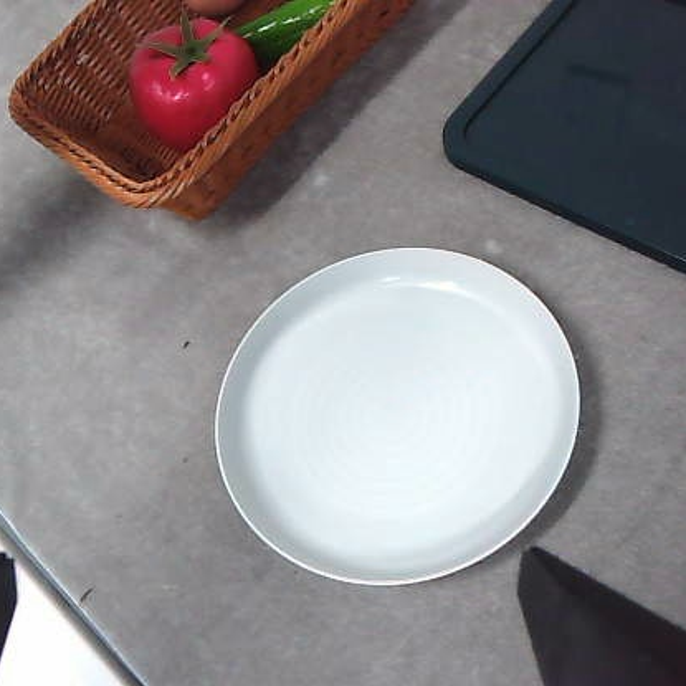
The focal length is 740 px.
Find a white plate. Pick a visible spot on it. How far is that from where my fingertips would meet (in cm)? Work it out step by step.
Where the fingertips would meet: at (273, 573), depth ≈ 12.3 cm
White plate: at (395, 415), depth ≈ 39.1 cm
Forward = object depth - fingertip depth = 39.1 - 12.3 = 26.8 cm
Right of the fingertips ≈ 6.6 cm
Down from the fingertips ≈ -1.9 cm
Distance = √(forward² + right² + down²) = √(26.8² + 6.6² + (-1.9)²) = 27.7 cm
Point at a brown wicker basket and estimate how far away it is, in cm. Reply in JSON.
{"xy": [108, 139], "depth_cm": 55.8}
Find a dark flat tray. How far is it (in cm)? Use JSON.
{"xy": [627, 134], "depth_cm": 41.0}
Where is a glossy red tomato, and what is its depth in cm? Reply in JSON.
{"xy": [190, 85], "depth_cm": 46.0}
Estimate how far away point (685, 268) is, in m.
0.369
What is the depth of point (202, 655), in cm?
37.7
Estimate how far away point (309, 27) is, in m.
0.489
